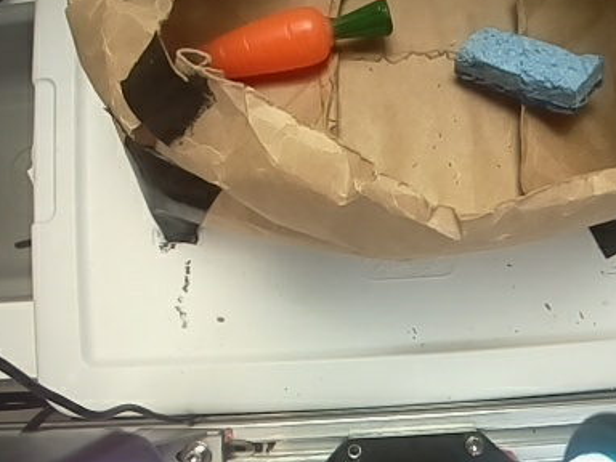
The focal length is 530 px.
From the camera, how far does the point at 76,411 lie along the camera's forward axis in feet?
0.94

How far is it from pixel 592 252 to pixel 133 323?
251mm

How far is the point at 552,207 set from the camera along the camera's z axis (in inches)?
6.06

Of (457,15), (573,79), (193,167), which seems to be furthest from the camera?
(457,15)

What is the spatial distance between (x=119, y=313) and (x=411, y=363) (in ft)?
0.52

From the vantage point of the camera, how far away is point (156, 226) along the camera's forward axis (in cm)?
29.5

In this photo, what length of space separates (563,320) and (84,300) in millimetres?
260

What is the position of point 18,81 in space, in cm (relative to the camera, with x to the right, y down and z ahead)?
(-20.0, -10.4, 37.6)

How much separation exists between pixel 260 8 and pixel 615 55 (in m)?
0.20

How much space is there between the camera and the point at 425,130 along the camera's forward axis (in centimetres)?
29.1

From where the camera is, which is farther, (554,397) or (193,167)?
(554,397)

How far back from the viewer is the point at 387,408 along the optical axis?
0.887ft

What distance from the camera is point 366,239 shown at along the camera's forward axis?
0.581 ft

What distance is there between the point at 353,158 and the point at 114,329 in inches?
7.42

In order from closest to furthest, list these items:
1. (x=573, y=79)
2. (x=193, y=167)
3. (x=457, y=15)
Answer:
(x=193, y=167) < (x=573, y=79) < (x=457, y=15)

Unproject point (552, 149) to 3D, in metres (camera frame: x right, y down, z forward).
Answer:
(0.130, -0.044, 0.276)

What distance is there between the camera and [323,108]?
0.955 feet

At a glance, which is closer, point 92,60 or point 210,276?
point 92,60

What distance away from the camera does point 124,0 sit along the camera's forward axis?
0.20 metres

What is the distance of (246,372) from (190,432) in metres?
0.04

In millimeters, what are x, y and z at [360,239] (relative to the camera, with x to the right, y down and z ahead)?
(17, 3, 179)

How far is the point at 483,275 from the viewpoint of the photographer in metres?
0.28

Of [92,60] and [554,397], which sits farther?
[554,397]
